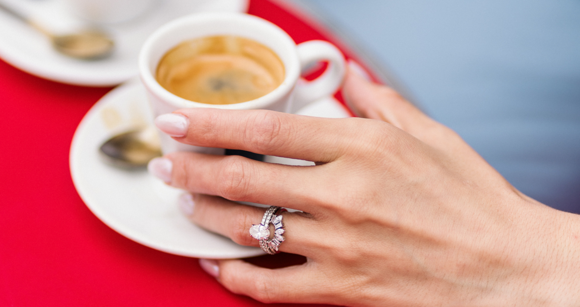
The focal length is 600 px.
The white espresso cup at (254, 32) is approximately 61 mm in width.
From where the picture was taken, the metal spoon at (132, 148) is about 282 mm away.
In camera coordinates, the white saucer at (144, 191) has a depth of 270 mm.
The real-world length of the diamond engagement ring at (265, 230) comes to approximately 18 mm.
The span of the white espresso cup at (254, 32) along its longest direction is 89 mm.
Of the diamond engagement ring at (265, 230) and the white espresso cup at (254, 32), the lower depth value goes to the diamond engagement ring.
